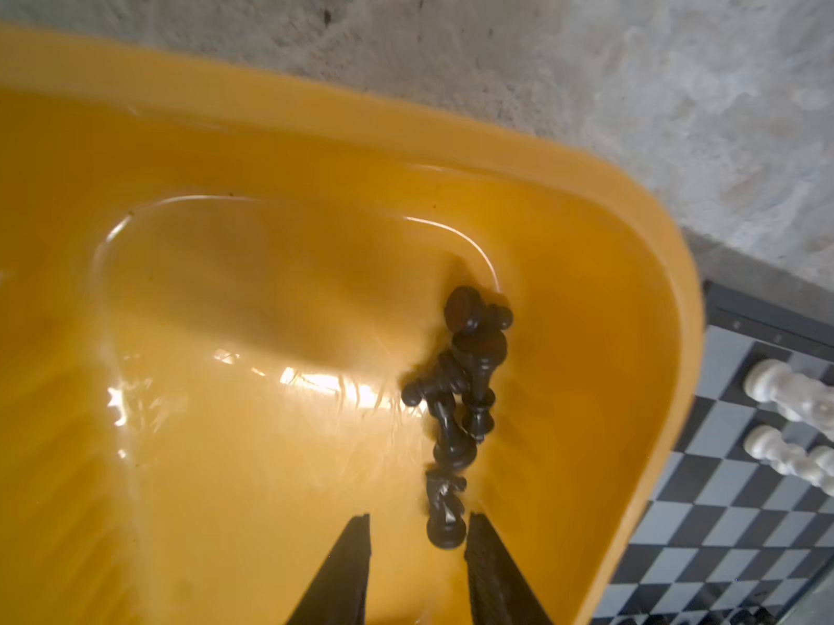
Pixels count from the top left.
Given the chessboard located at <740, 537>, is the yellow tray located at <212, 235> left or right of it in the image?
left
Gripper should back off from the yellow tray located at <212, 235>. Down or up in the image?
down
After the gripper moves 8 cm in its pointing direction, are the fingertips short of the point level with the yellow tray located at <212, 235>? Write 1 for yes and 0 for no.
0
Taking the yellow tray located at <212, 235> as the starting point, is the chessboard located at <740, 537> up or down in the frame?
down
